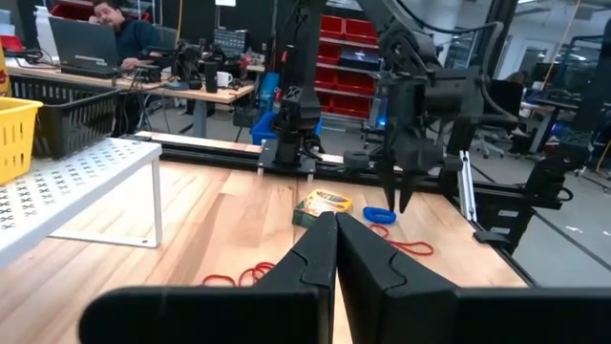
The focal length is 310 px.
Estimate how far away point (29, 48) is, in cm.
212.8
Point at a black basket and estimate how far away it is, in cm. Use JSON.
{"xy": [74, 118], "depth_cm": 27.8}
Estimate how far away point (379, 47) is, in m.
0.462
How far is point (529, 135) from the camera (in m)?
3.816
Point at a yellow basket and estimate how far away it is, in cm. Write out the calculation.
Position in the image: (17, 109)
Endpoints: (21, 99), (21, 174)
Span in pixels = 174 − 99 = 75 px
Real span ≈ 5.8 cm
Depth = focal length × real span / span in pixels = 310 × 5.8 / 75 = 24.0 cm
